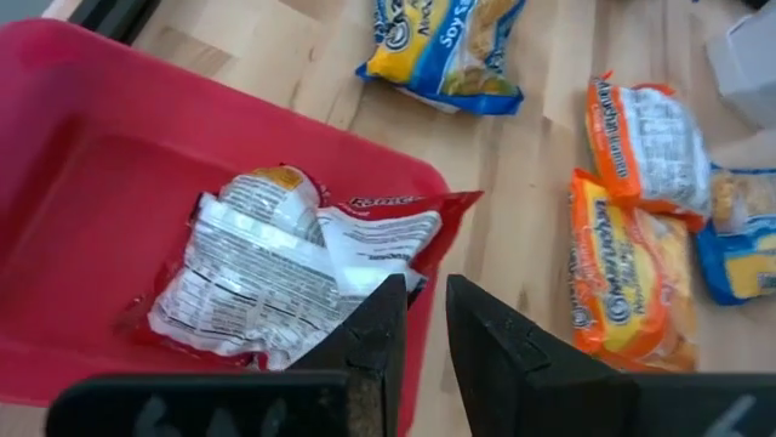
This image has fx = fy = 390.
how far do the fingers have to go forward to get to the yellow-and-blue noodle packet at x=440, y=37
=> Roughly 17.9 cm.
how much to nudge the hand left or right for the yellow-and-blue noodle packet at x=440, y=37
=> Right 2.1 cm.
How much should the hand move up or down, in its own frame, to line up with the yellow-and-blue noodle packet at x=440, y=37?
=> Up 8.1 cm.
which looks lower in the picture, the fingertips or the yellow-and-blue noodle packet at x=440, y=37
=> The fingertips.
